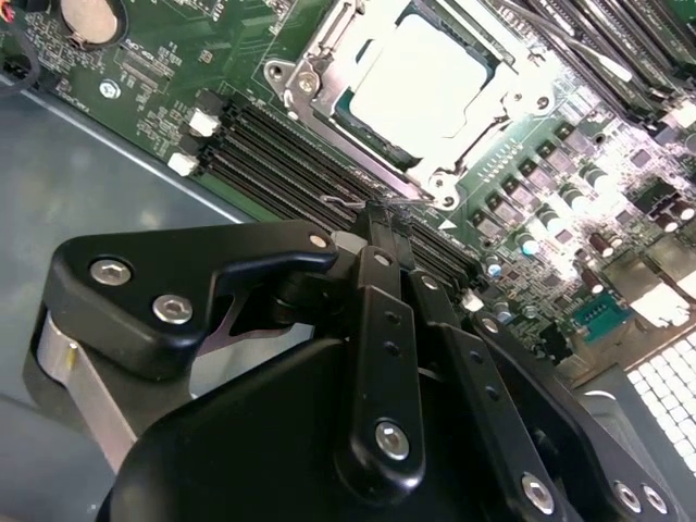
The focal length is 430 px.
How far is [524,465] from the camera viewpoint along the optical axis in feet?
0.224

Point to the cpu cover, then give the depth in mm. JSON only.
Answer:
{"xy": [327, 65], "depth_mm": 165}

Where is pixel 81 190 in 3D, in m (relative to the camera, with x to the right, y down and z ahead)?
(-0.119, -0.030, 0.192)

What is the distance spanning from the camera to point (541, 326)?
24.2 cm

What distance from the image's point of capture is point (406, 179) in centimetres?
19.2

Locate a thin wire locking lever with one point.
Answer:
(347, 203)

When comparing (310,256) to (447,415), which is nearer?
(447,415)

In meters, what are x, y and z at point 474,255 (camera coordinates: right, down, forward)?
(0.064, -0.002, 0.216)

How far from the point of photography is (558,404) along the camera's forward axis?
0.095 meters

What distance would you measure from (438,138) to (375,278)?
9.3cm

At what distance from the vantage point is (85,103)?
0.591 ft

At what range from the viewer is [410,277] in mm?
121

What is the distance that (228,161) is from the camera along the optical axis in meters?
0.188

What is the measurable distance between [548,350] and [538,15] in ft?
0.534

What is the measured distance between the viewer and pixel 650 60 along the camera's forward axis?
16.2 cm

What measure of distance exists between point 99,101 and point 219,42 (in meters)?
0.059

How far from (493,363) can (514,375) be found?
14 millimetres

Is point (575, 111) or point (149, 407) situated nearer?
point (149, 407)

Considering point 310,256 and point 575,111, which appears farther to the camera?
point 575,111
